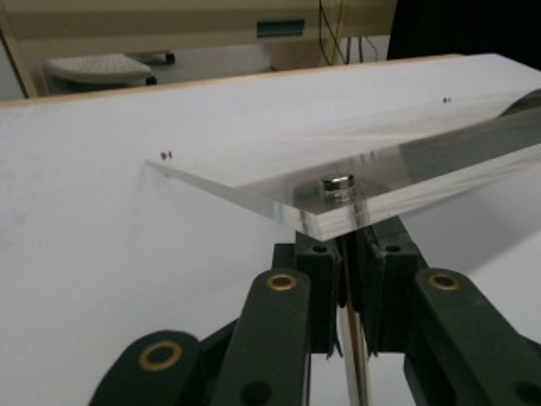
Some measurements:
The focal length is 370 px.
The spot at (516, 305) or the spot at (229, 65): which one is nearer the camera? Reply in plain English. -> The spot at (516, 305), I think.
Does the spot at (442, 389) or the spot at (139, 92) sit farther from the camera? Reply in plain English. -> the spot at (139, 92)
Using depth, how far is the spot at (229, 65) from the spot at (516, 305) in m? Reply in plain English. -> Around 1.989 m.
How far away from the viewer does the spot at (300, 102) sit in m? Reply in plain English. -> 0.387 m.
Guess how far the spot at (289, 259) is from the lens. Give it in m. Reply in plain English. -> Roughly 0.088 m.
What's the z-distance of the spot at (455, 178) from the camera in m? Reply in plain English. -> About 0.090 m from the camera.
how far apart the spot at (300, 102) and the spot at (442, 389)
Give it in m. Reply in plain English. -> Just about 0.354 m.
